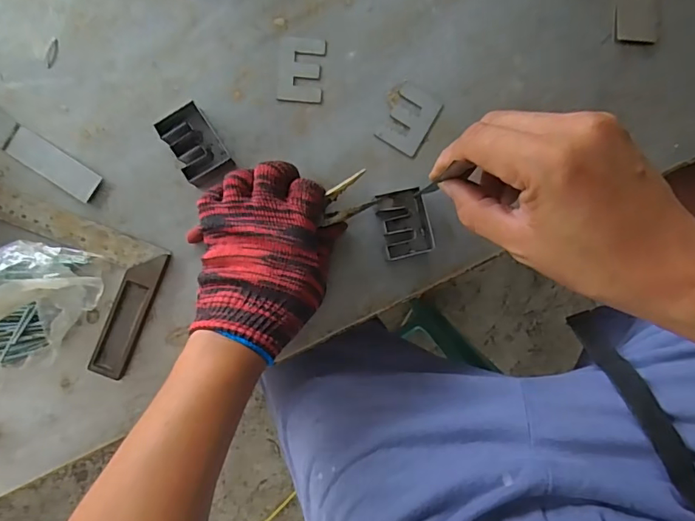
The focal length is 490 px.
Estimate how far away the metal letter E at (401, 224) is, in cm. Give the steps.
Edges: (396, 191), (412, 256)
Real span ≈ 5.8 cm
Span in the image = √((412 − 396)² + (256 − 191)²) = 67 px
Depth = focal length × real span / span in the image = 490 × 5.8 / 67 = 42.4 cm
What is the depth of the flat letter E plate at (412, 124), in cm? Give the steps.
Edges: (423, 88), (390, 146)
Real span ≈ 5.6 cm
Span in the image = √((423 − 390)² + (146 − 88)²) = 67 px
Depth = focal length × real span / span in the image = 490 × 5.6 / 67 = 41.0 cm
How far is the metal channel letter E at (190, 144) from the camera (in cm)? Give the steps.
Edges: (173, 112), (217, 182)
Real span ≈ 6.7 cm
Span in the image = √((217 − 173)² + (182 − 112)²) = 83 px
Depth = focal length × real span / span in the image = 490 × 6.7 / 83 = 39.6 cm
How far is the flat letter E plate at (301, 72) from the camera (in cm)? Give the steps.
Edges: (302, 37), (302, 103)
Real span ≈ 5.5 cm
Span in the image = 103 − 37 = 66 px
Depth = focal length × real span / span in the image = 490 × 5.5 / 66 = 40.8 cm
